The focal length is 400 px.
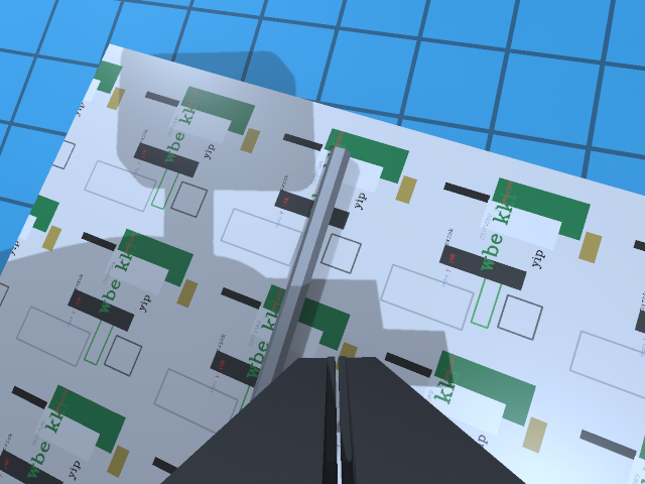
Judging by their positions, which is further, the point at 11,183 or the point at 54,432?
the point at 11,183

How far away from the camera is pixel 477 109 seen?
15.2 cm

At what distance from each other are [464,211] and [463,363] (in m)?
0.043

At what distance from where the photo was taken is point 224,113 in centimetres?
13.3

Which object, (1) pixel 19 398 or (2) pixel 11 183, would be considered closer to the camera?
(1) pixel 19 398

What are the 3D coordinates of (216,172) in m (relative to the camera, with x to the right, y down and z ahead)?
(-0.035, -0.023, 0.130)

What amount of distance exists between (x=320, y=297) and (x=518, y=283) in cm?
5.6

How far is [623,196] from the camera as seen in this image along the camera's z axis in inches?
4.38

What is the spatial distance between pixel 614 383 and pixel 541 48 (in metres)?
0.122

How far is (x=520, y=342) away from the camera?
109mm

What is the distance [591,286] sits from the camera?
10.9 cm

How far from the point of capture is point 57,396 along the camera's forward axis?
0.407 feet

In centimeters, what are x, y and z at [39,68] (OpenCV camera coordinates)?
(-13.2, -8.1, 18.4)

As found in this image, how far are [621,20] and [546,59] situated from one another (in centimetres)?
3.1

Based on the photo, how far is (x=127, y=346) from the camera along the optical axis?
0.124 metres

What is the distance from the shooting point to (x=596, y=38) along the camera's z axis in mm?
151
